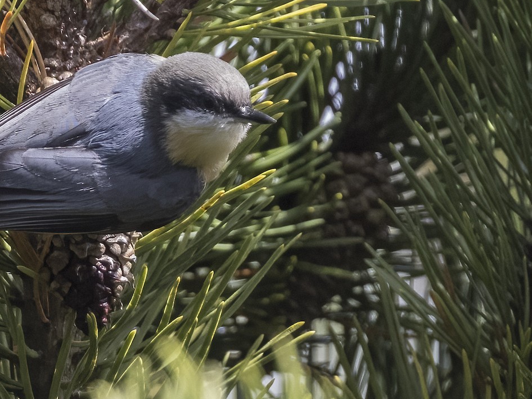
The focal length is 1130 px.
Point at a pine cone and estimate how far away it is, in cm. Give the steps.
Pixel: (91, 272)
Endpoints: (75, 325), (106, 235)
Size in the image = sqrt((106 - 75)^2 + (325 - 235)^2) = 95 px
Actual size: about 2.5 cm
Distance from the camera = focal length * actual size / size in the image = 1130 * 2.5 / 95 = 29.7 cm
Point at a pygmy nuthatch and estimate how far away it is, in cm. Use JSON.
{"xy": [96, 150], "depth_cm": 30.7}
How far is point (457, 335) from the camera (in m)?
0.300
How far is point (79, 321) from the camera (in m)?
0.289
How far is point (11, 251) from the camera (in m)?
0.302
